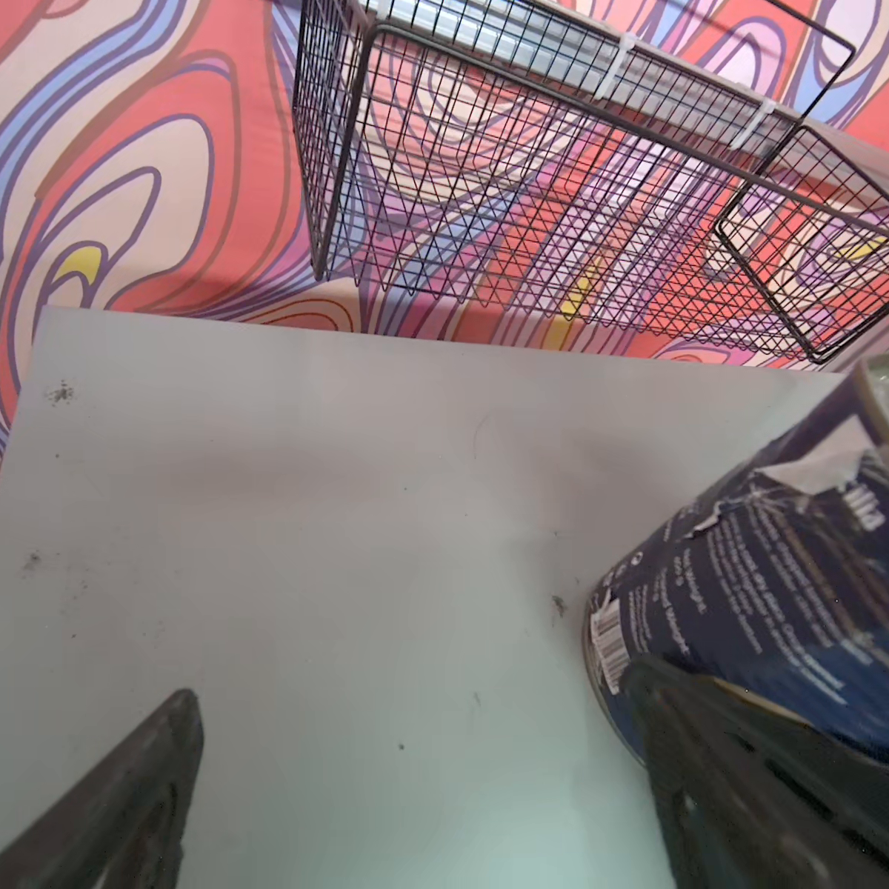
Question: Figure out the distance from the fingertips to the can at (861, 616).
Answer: About 8.7 cm straight-line.

